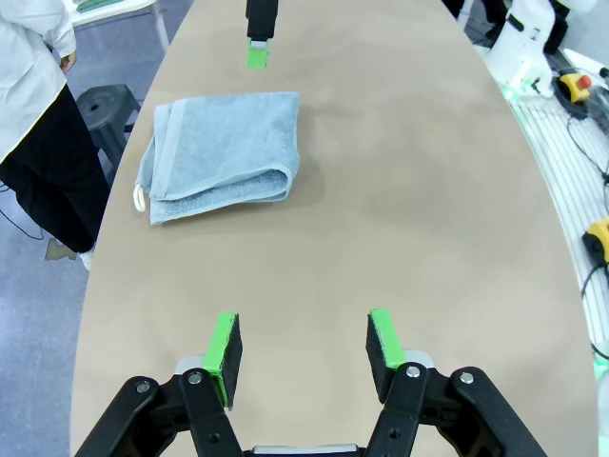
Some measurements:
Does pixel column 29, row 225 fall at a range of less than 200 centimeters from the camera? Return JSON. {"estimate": true}
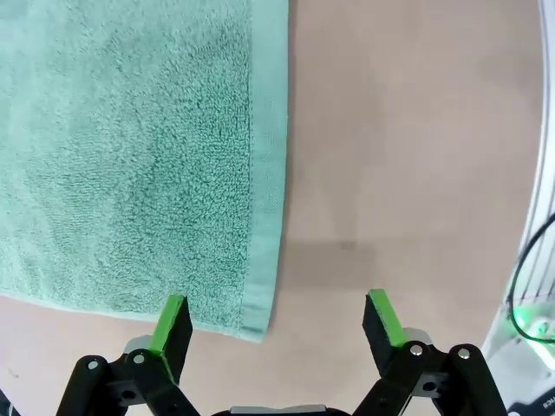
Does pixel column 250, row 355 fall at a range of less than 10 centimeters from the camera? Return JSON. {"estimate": false}
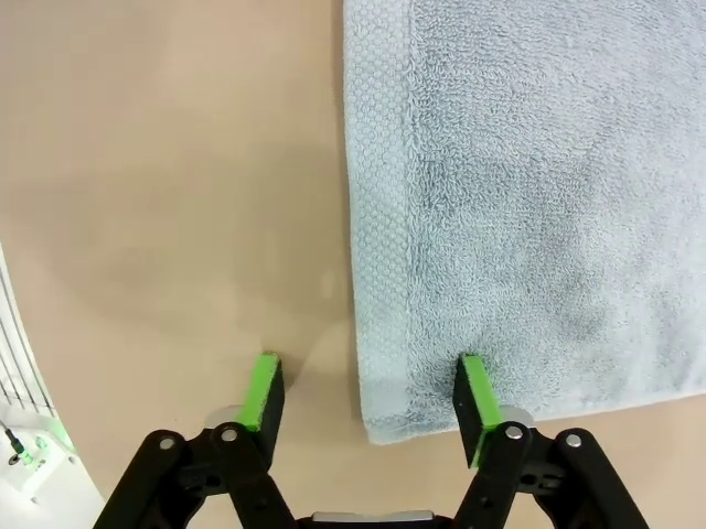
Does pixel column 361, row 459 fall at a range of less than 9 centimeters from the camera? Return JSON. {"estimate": false}
